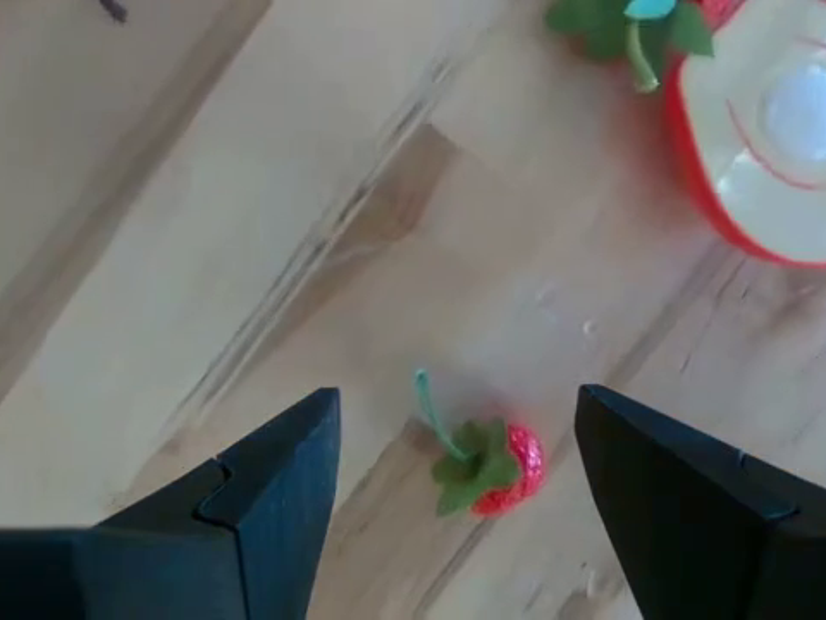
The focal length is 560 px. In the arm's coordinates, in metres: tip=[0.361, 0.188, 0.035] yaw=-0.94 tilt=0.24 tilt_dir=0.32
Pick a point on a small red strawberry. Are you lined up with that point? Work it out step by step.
Small red strawberry: at (494, 469)
Spot straight below the gripper: (444, 361)
Gap right in the picture ≈ 0.010 m
Gap up in the picture ≈ -0.023 m
Picture right, in the arm's axes = (cos(yaw), sin(yaw)) = (cos(-0.94), sin(-0.94)) = (0.590, -0.808)
Picture up, in the arm's axes = (-sin(yaw), cos(yaw)) = (0.808, 0.590)
Move = gap right × picture right + gap up × picture up = 0.010 × (0.590, -0.808) + (-0.023) × (0.808, 0.590) = (-0.013, -0.022) m
New position = tip + move = (0.361, 0.188) + (-0.013, -0.022) = (0.348, 0.166) m
Length of the move = √((-0.013)² + (-0.022)²) = 0.026 m
Lined up (within 0.02 m)? 0.026 ≥ 0.02, so no
